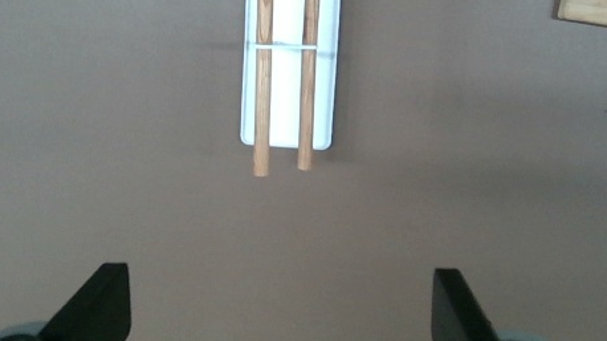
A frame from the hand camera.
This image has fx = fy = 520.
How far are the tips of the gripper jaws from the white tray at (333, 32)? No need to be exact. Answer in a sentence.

The distance separating the white tray at (333, 32) from the fingertips is 44 centimetres.

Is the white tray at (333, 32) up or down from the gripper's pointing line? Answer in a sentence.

For pointing at the white tray at (333, 32), the required vertical shift in gripper coordinates is up.

